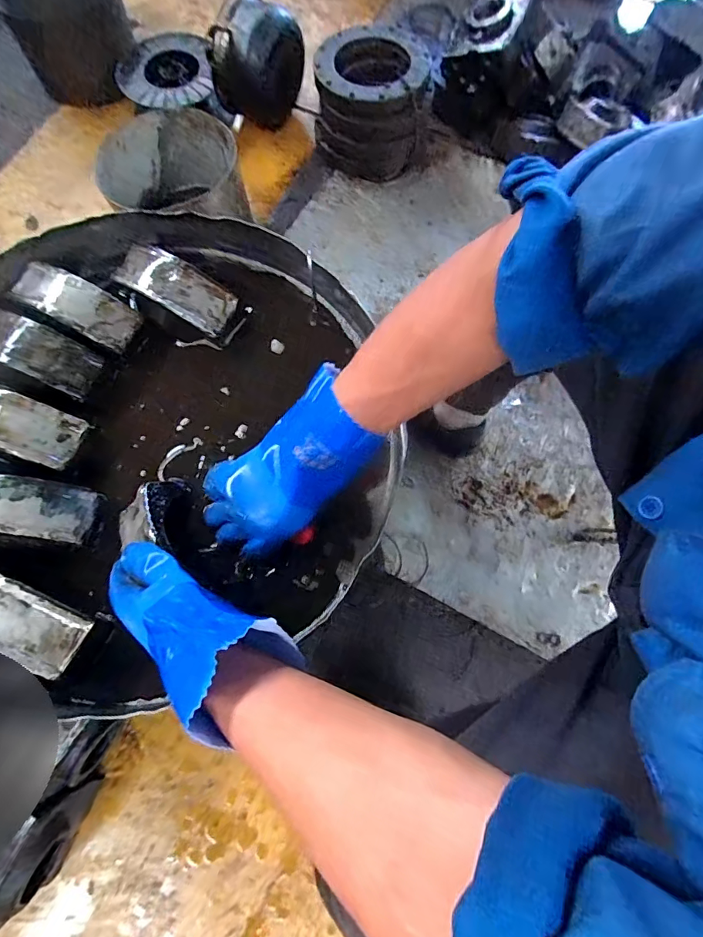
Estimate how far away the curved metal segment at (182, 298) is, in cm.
54.0
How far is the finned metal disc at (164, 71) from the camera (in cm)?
107.7
